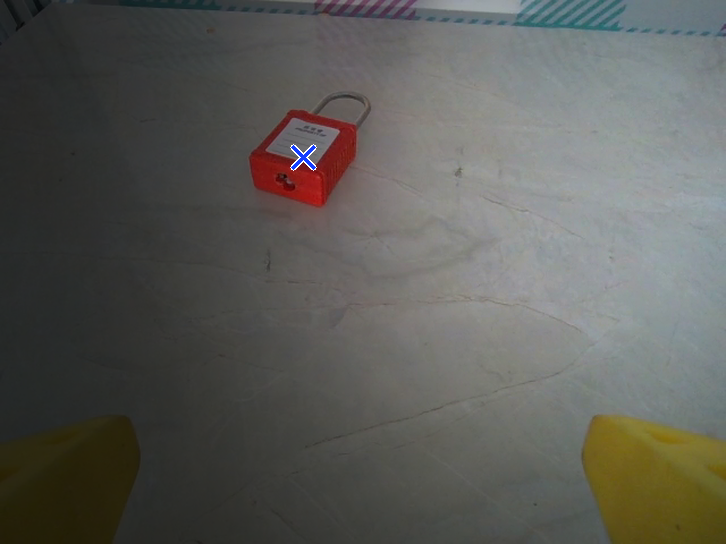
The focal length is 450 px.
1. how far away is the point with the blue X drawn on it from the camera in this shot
Approximately 21.2 centimetres
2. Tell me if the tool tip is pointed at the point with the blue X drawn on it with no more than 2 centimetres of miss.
No
